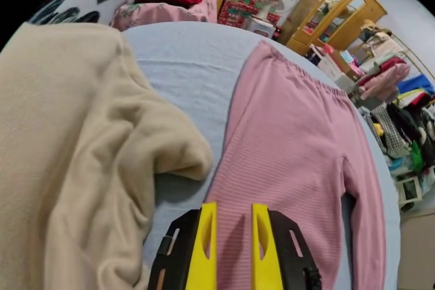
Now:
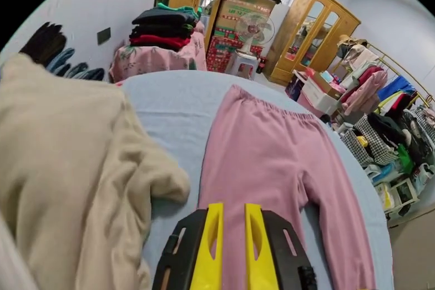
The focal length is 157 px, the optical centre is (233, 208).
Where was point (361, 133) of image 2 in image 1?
[378, 121]
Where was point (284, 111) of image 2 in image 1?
[318, 82]
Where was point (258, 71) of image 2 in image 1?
[273, 39]
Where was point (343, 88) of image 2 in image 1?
[363, 72]
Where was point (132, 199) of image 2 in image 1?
[125, 178]
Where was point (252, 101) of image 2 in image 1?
[283, 63]
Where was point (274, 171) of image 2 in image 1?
[312, 151]
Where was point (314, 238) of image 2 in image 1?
[345, 234]
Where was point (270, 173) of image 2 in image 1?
[308, 152]
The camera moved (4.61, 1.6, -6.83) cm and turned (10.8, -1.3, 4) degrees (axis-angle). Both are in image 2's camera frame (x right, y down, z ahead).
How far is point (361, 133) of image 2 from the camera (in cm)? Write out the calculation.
In image 1: (378, 121)
Lens distortion: too large to triangulate
Depth ≈ 94.4 cm
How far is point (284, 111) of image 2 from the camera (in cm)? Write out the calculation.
In image 1: (318, 82)
Lens distortion: too large to triangulate
Depth ≈ 40.8 cm
